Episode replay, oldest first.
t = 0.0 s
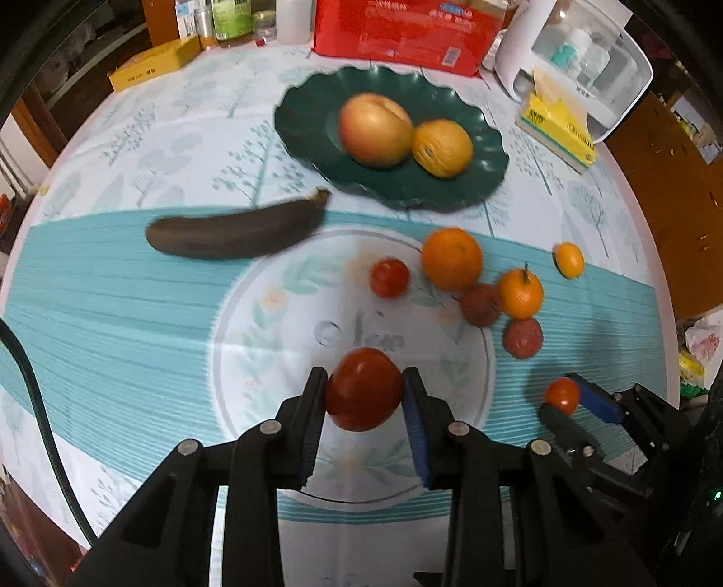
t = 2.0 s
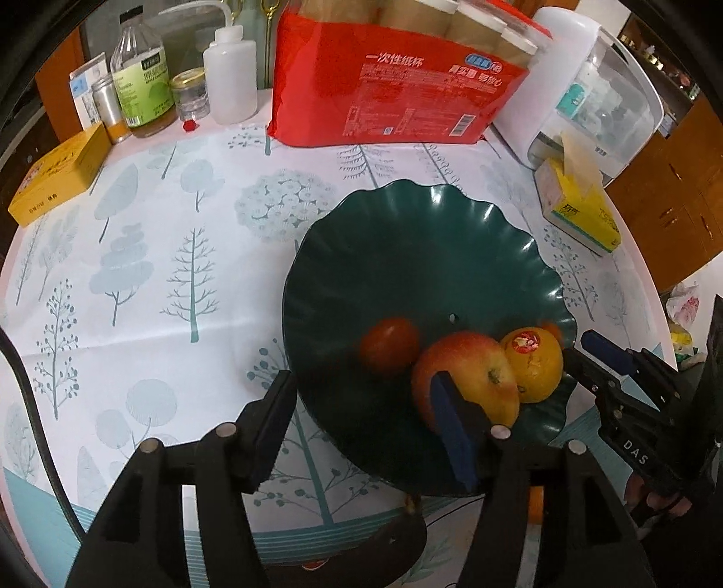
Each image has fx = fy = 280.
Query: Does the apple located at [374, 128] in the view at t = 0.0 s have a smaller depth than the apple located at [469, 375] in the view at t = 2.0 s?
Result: nope
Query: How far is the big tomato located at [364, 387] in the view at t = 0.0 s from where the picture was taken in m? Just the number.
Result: 0.103
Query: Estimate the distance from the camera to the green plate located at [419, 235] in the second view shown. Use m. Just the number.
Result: 0.219
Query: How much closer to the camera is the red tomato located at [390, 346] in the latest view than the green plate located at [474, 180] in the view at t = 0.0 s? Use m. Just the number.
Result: 0.072
